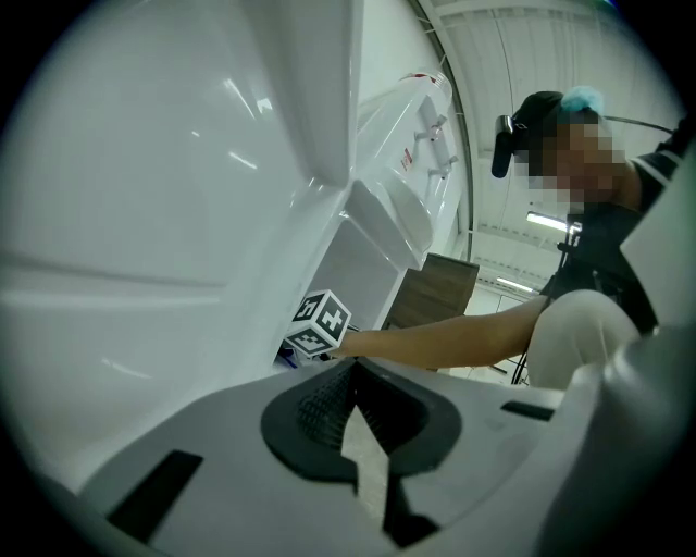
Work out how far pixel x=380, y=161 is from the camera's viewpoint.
It's about 19.3cm away.
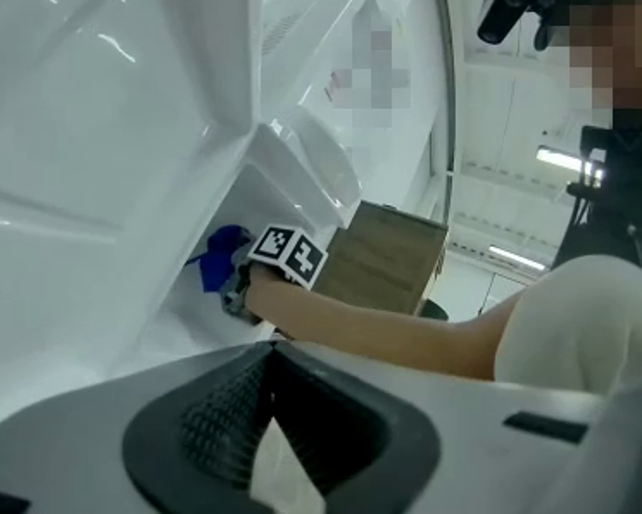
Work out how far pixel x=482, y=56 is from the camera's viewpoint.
It's about 205.1cm away.
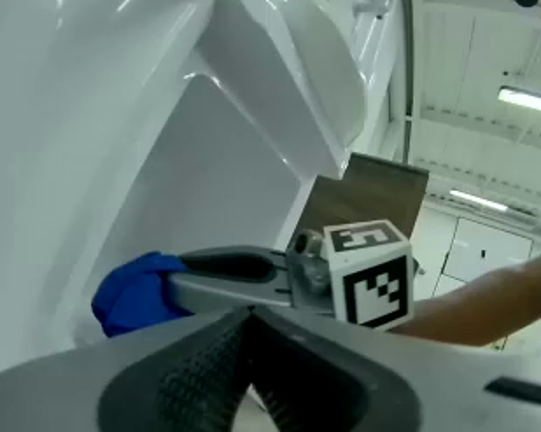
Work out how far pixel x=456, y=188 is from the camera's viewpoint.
It's about 397.5cm away.
